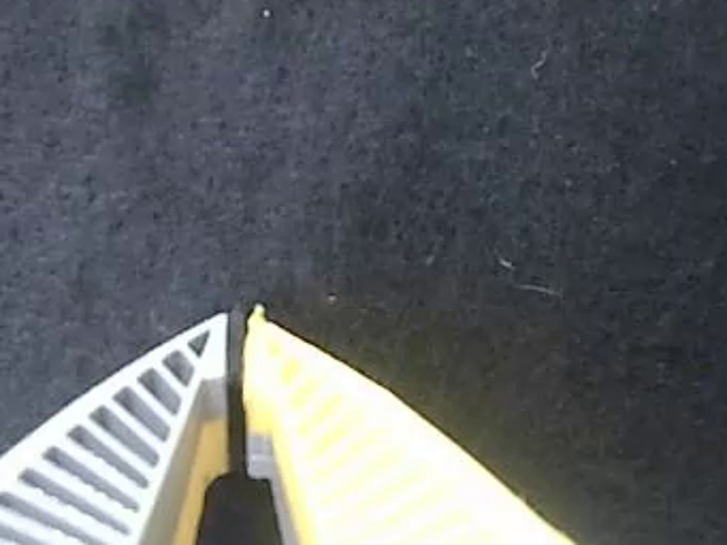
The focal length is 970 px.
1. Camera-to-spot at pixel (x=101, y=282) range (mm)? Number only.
136
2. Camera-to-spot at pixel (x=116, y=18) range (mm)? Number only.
136
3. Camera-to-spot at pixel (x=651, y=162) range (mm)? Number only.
142
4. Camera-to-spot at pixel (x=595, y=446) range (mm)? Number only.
142
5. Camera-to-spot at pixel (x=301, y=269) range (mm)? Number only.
138
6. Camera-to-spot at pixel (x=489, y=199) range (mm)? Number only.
140
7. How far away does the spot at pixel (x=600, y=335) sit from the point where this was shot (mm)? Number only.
142
